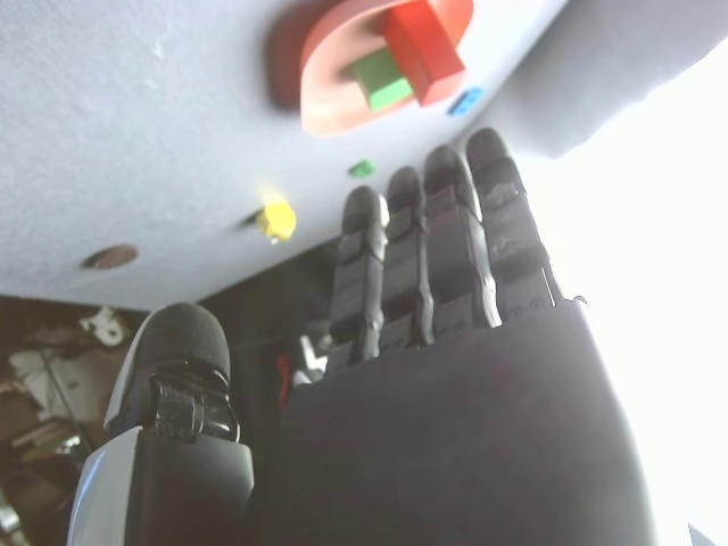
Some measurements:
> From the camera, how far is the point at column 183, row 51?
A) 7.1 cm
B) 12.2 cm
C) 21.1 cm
C
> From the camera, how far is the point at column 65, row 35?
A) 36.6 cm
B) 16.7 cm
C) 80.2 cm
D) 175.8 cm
B
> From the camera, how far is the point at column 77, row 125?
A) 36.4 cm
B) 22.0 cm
B
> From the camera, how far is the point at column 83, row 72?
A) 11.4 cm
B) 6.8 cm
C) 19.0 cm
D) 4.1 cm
C
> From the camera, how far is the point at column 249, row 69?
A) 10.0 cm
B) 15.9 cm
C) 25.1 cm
C
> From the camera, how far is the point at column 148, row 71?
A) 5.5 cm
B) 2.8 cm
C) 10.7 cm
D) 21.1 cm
D
